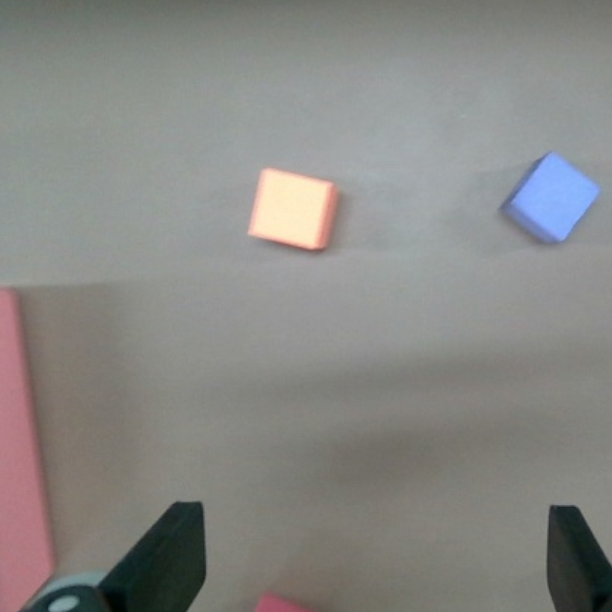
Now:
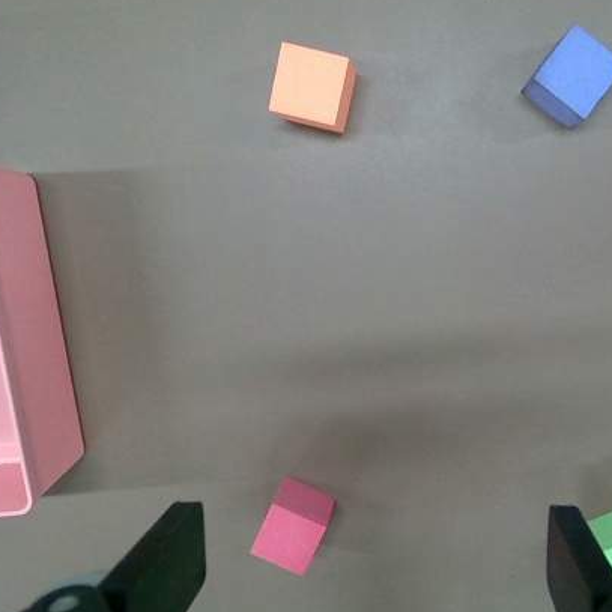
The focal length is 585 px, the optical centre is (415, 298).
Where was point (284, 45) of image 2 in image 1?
[266, 172]
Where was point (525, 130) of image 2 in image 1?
[504, 244]
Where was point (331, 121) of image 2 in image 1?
[312, 241]
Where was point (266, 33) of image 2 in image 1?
[249, 153]
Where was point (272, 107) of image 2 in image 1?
[254, 229]
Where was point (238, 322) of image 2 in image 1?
[217, 434]
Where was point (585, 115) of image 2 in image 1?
[563, 236]
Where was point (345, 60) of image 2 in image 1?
[325, 185]
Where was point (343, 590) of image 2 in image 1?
out of view
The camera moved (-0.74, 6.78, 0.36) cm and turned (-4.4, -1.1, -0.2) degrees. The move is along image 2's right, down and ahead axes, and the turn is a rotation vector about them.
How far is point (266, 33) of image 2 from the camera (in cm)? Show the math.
Same point in image 1: (249, 153)
Lens distortion: small
Corrected for the turn = (249, 153) rotated by (4.4, 1.1, 0.2) degrees = (258, 105)
Parallax in y = 105 - 33 = 72 px
Pixels from centre = 105 - 298 = -193 px
Depth = (focal length * move down - pixels from centre * move ahead) / parallax = (585 * 6.78 - (-193) * 0.36) / 72 = (3966.3 - (-69.48)) / 72 = 4035.78 / 72 = 56.1 cm
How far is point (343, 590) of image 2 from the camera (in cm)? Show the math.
Same point in image 1: out of view, so can't triangulate
Depth by eye ~ 64.7 cm
